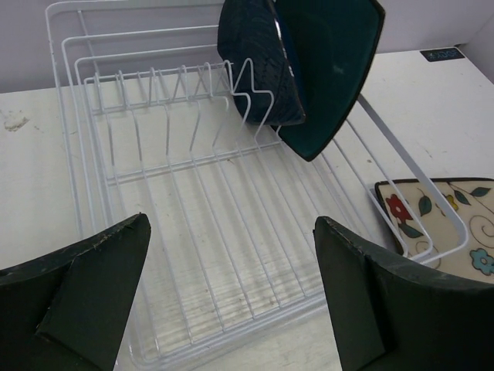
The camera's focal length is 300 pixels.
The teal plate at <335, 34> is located 0.245 m from the end effector's fingertips.
